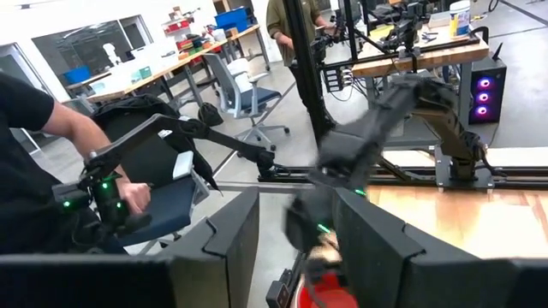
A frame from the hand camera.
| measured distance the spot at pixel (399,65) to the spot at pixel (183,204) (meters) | 1.575 |
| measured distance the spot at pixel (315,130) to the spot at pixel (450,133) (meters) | 0.340 |
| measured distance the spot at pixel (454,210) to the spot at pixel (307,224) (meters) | 0.517 |
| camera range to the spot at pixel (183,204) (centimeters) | 158.9 |
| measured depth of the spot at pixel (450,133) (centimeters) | 61.0 |
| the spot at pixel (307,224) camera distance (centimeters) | 35.2 |
